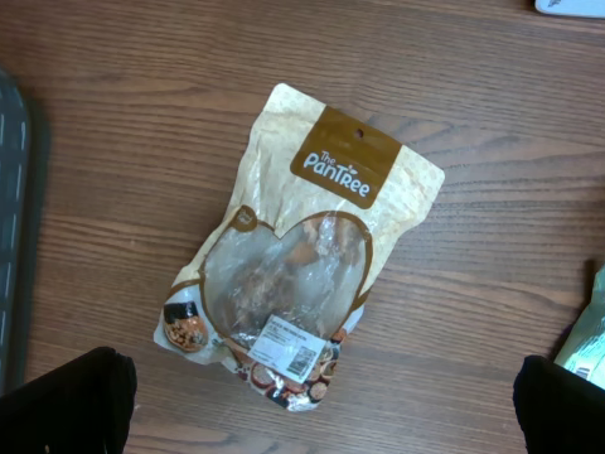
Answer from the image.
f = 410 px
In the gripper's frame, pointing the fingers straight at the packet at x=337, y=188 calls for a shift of 1.3 cm to the right and 3.6 cm down.
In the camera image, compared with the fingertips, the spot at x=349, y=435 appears lower.
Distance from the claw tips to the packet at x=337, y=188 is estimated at 22.1 cm.
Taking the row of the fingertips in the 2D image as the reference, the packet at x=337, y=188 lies above it.
